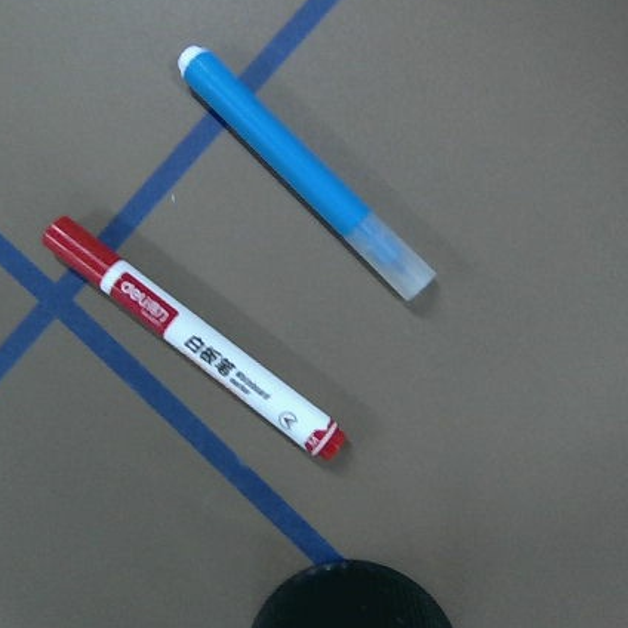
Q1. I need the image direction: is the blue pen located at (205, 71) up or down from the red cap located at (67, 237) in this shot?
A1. up

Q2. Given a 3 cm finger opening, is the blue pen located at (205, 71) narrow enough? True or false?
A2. True.

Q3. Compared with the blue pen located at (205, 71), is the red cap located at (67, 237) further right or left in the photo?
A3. left

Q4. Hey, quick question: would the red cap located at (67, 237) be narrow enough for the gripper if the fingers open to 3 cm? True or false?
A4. True.

